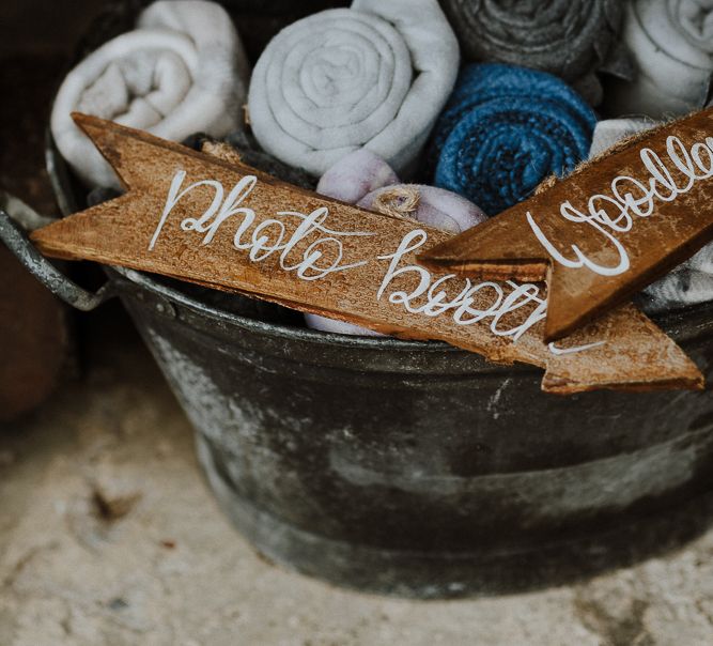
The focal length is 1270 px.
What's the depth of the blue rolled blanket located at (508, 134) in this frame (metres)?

Estimated at 0.855 metres.

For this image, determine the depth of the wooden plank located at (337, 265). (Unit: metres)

Its depth is about 0.764 metres.

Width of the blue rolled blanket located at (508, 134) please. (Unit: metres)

Something like 0.117 metres.

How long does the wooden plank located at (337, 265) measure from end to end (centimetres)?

Probably 41.3 centimetres.

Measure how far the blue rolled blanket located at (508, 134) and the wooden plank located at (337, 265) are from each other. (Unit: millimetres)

I get 173 millimetres.

